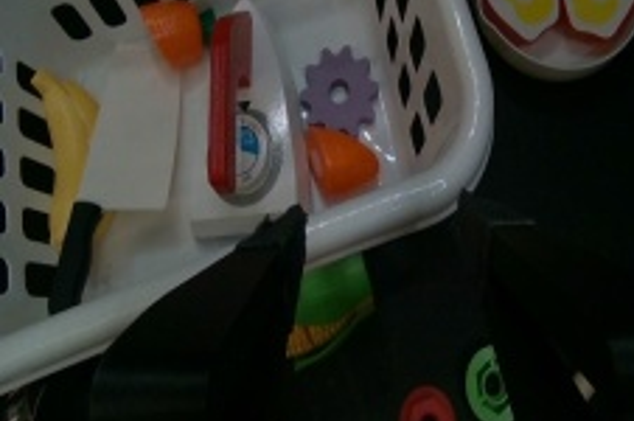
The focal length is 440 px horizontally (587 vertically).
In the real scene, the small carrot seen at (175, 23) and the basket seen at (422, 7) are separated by 0.171 metres, point to point.
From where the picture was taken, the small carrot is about 0.294 metres away.
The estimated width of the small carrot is 0.032 metres.
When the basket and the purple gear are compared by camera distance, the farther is the purple gear.
